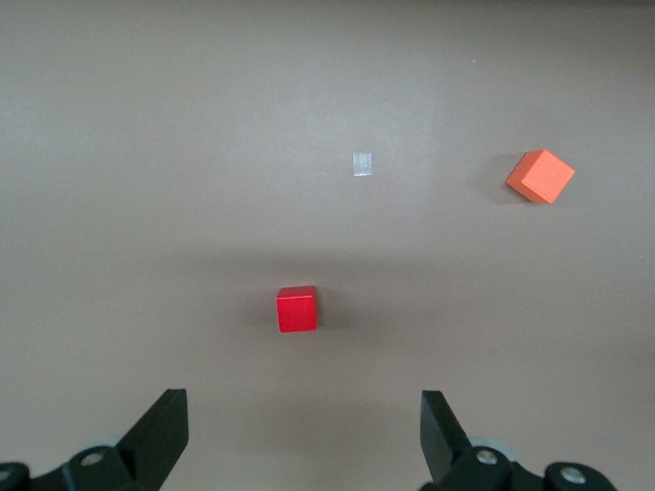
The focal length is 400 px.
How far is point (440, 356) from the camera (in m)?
0.579
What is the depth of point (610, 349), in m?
0.574
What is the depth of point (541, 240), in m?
0.550
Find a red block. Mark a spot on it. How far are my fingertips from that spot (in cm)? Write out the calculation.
Where the fingertips would meet: at (305, 399), depth: about 16.4 cm
Red block: at (297, 301), depth: about 51.8 cm
Ahead = object depth - fingertip depth = 51.8 - 16.4 = 35.4 cm
Right of the fingertips: about -3.3 cm
Down from the fingertips: about 0.5 cm
Total distance = sqrt(ahead^2 + right^2 + down^2) = sqrt(35.4^2 + (-3.3)^2 + 0.5^2) = 35.6 cm
